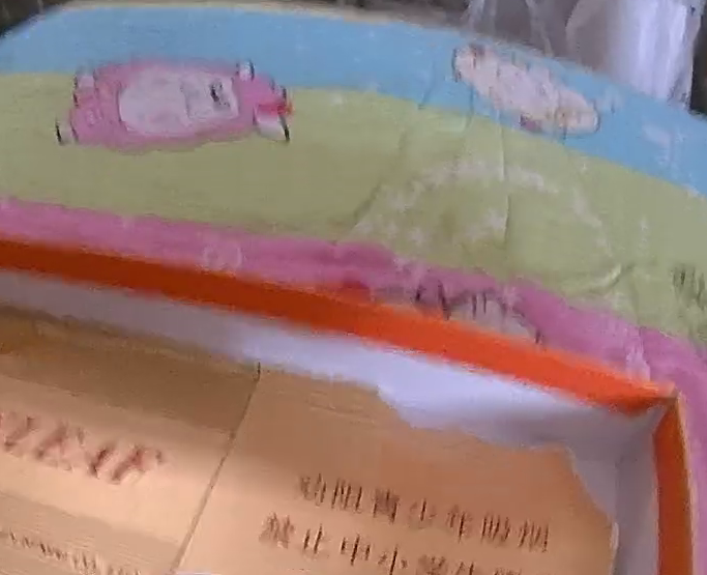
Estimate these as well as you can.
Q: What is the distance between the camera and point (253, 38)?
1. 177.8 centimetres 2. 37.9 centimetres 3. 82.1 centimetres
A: 2.
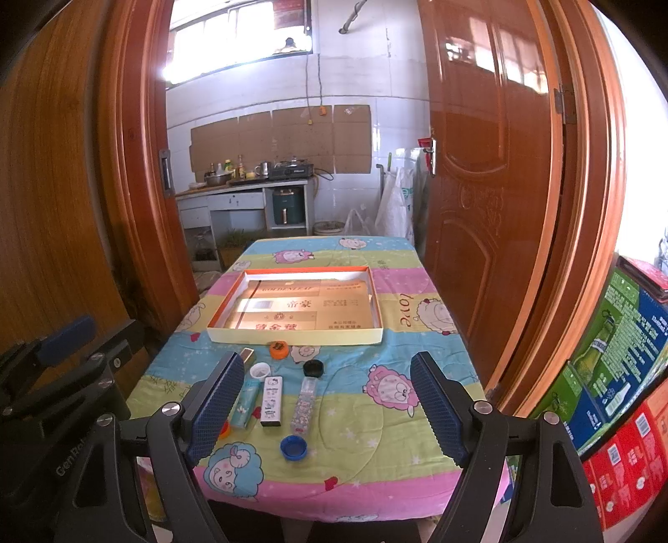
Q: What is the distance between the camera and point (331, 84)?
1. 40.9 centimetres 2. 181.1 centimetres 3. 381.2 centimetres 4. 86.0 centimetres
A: 2.
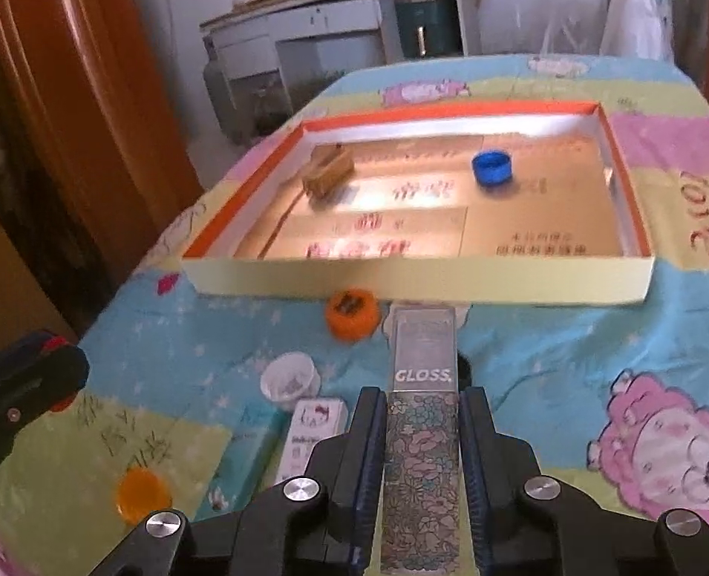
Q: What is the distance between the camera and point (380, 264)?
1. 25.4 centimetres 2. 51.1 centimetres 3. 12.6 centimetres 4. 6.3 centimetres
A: 1.
